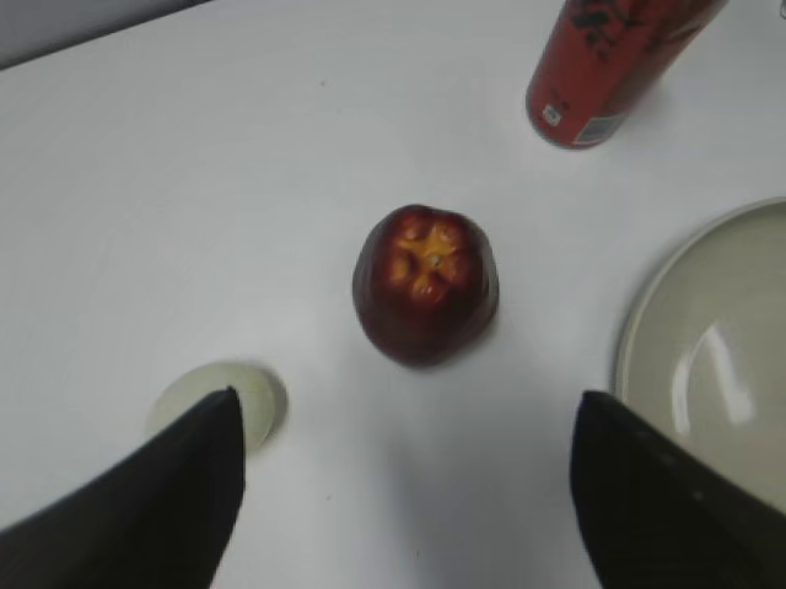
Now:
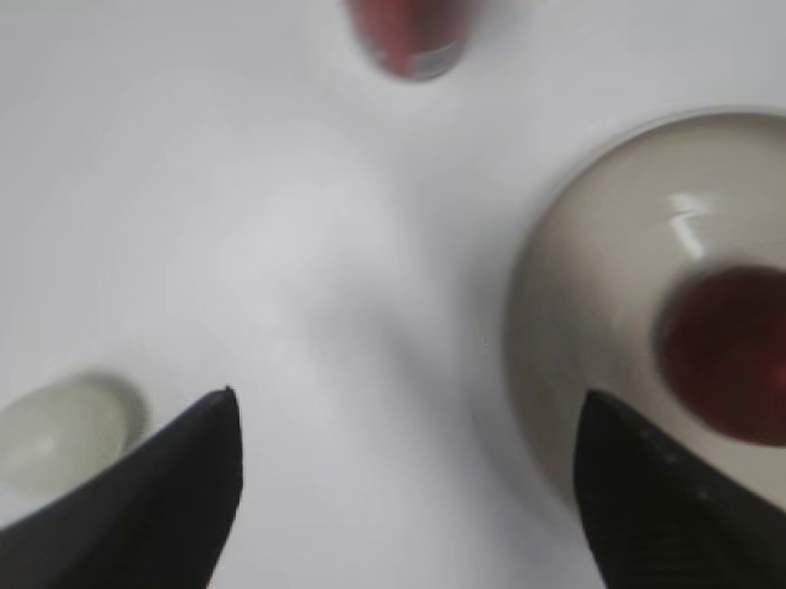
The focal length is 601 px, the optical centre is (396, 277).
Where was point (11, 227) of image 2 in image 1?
[70, 319]
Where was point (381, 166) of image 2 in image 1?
hidden
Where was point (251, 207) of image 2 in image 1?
[279, 301]
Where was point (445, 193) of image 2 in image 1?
hidden
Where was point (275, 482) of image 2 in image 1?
[289, 562]
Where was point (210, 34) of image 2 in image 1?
[254, 166]
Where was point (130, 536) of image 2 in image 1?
on the gripper
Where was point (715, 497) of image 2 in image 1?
on the gripper
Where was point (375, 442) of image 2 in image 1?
[385, 518]
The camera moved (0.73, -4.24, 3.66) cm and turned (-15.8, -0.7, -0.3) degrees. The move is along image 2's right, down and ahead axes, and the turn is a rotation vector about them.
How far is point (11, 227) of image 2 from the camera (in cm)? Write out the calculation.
Match in image 1: (70, 319)
Lens distortion: small
With the camera's turn undone = (70, 319) rotated by (15.8, 0.7, 0.3) degrees = (73, 150)
Parallax in y = 150 − 227 = -77 px
Pixels from centre = 150 − 277 = -127 px
Depth = (focal length × move down − pixels from centre × move ahead) ÷ parallax = (601 × (-4.24) − (-127) × 3.66) ÷ (-77) = (-2548.24 − (-464.82)) ÷ (-77) = -2083.42 ÷ (-77) = 27.1 cm
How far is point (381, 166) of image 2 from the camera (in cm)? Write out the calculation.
Match in image 1: hidden, so can't triangulate
Depth ≈ 26.4 cm
